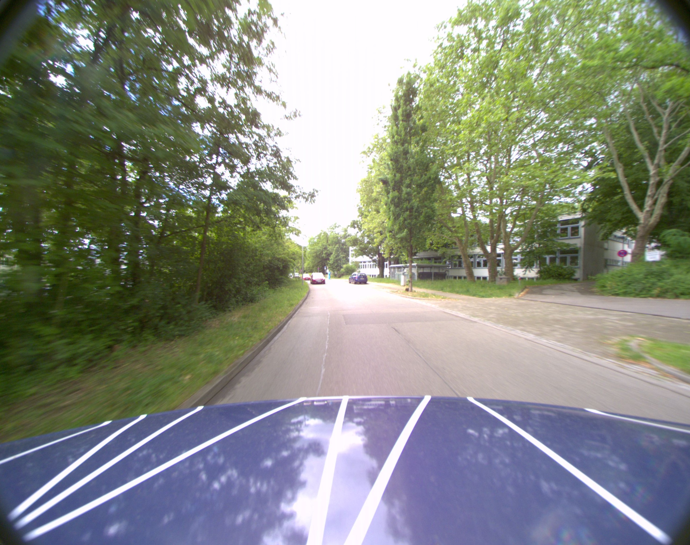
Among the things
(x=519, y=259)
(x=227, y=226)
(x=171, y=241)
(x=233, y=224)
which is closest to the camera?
(x=171, y=241)

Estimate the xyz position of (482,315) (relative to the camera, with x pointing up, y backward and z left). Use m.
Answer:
(-1.41, -8.46, -4.75)

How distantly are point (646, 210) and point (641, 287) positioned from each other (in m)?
9.15

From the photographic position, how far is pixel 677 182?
17382 millimetres

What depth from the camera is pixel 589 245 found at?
104ft

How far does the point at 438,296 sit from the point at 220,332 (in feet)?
38.4

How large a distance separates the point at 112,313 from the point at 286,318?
4.56 meters

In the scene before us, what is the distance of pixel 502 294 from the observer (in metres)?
14.9

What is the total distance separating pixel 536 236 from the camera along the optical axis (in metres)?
30.7

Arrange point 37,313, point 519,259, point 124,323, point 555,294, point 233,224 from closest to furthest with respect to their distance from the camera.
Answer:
1. point 37,313
2. point 124,323
3. point 233,224
4. point 555,294
5. point 519,259

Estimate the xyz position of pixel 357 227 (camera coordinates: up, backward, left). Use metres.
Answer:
(8.13, -41.34, -1.87)

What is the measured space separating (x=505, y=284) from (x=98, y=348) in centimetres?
2186

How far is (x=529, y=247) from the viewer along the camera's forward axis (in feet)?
103

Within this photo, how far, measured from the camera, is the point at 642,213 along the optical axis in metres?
16.8

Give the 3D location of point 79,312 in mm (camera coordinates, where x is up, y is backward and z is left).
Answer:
(-570, -3736, 4110)

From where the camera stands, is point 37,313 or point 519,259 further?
point 519,259

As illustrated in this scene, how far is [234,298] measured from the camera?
11.4 m

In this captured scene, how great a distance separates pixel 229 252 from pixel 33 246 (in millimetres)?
6054

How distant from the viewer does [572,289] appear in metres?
17.5

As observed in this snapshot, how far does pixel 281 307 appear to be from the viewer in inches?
417

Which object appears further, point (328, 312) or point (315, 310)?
point (315, 310)

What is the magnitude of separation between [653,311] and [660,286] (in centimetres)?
492
